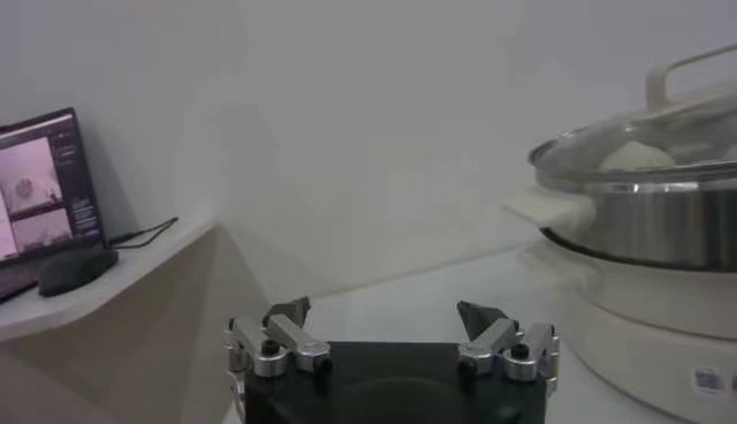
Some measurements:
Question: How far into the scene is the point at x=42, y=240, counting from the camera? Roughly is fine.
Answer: 26 in

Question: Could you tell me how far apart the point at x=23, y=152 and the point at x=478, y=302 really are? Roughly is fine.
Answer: 32 in

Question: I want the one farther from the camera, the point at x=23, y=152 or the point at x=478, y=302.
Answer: The point at x=23, y=152

